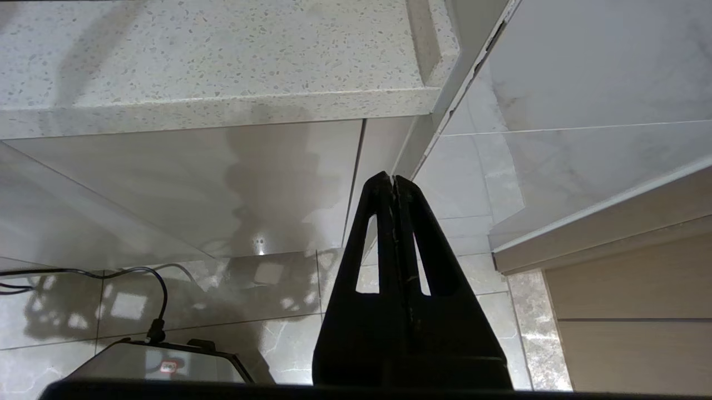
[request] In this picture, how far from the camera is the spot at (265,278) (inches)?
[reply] It's roughly 44.4 inches from the lens.
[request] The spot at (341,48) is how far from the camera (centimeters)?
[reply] Somewhere near 29.7 centimeters.
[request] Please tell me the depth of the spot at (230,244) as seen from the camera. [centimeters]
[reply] The camera is 90.0 centimeters from the spot at (230,244).
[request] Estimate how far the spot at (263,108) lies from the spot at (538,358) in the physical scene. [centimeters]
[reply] It comes to 116.3 centimeters.
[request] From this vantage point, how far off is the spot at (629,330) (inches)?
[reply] I'd estimate 34.8 inches.
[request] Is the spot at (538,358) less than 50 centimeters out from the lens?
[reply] no
